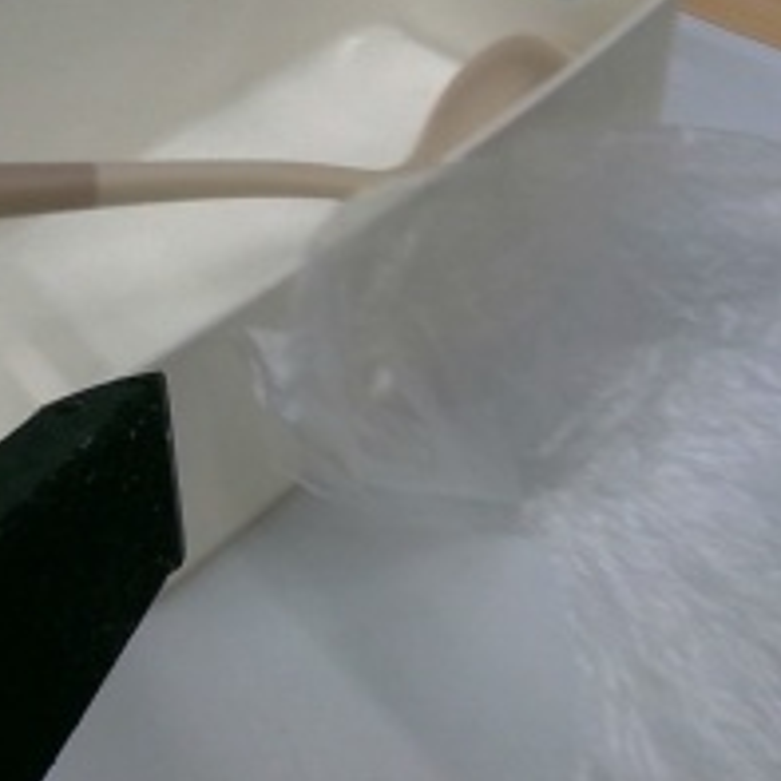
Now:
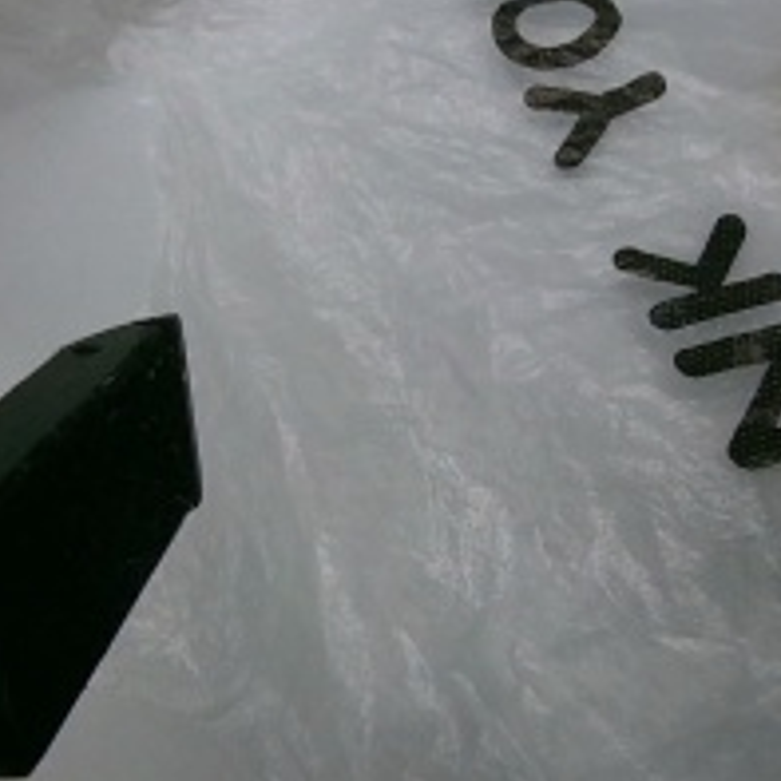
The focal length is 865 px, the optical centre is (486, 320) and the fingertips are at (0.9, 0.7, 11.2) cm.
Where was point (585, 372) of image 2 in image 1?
out of view
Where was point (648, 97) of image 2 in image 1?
out of view
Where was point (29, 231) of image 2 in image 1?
[470, 675]
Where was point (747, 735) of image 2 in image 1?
out of view
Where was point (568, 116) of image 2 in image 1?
out of view
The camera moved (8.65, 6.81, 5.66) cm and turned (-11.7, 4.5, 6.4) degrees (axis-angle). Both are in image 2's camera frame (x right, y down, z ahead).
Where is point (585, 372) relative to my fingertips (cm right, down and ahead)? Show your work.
Same point in image 1: out of view, so can't triangulate
Depth by eye ≈ 15.8 cm
Right of the camera = (x − centre x) × depth ÷ focal length = (585 − 486) × 15.8 ÷ 865 = 1.8 cm
Down from the camera = (y − centre y) × depth ÷ focal length = (372 − 320) × 15.8 ÷ 865 = 0.9 cm
From the fingertips = (right, down, depth) − fingertips = (1.8, 0.9, 15.8) − (0.9, 0.7, 11.2) = (0.9, 0.2, 4.6) cm
Between the fingers? no
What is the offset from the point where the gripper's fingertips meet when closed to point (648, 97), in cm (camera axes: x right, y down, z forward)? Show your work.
Same point in image 1: out of view, so can't triangulate
Depth by eye ≈ 19.2 cm
Right of the camera = (x − centre x) × depth ÷ focal length = (648 − 486) × 19.2 ÷ 865 = 3.6 cm
Down from the camera = (y − centre y) × depth ÷ focal length = (97 − 320) × 19.2 ÷ 865 = -4.9 cm
From the fingertips = (right, down, depth) − fingertips = (3.6, -4.9, 19.2) − (0.9, 0.7, 11.2) = (2.7, -5.6, 8.0) cm
Between the fingers? no
